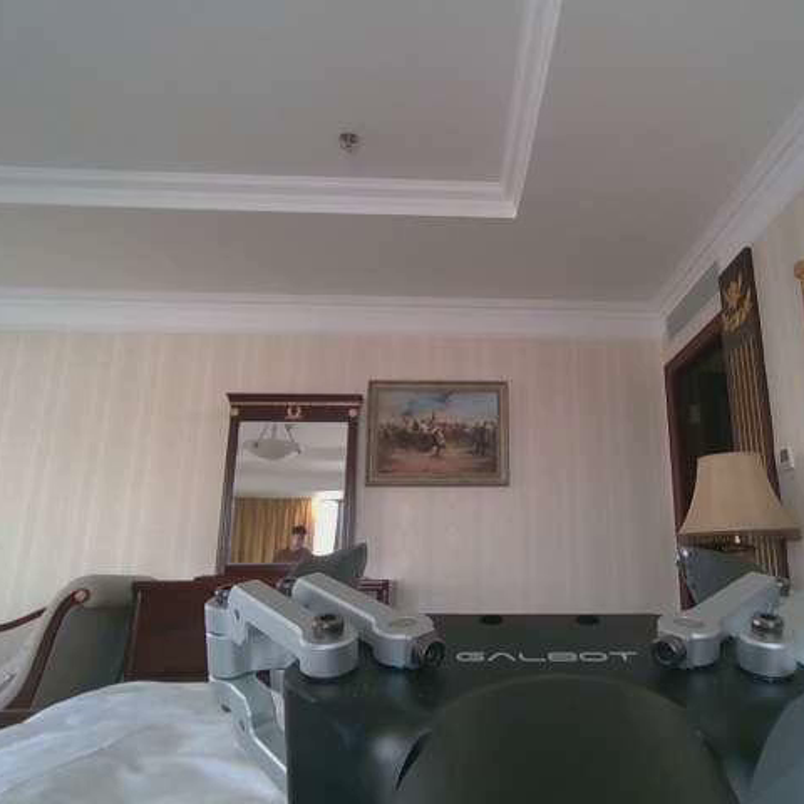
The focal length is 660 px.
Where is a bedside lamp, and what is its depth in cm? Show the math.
Pixel: (736, 501)
Opposite edges: (737, 453), (737, 541)
Span in the image = 541 - 453 = 88 px
Real span ≈ 32.5 cm
Depth = focal length × real span / span in the image = 660 × 32.5 / 88 = 243.8 cm
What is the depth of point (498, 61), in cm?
226.1
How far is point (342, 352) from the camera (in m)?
3.783
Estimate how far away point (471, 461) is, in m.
3.671
